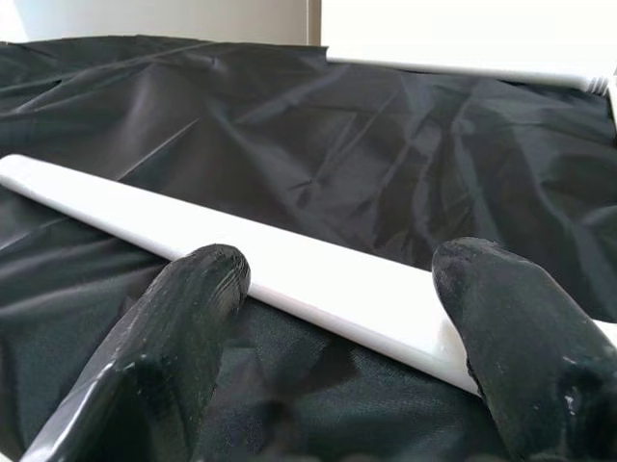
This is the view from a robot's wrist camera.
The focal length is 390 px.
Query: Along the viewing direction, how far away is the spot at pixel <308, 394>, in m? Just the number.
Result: 0.118
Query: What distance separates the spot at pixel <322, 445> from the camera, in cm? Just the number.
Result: 10.7
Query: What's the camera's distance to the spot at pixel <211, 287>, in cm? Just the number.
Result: 7.9
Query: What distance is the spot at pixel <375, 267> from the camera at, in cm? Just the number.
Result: 12.7
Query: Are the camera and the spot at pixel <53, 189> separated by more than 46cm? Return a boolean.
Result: false
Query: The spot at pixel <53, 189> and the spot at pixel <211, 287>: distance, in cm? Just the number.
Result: 16.5
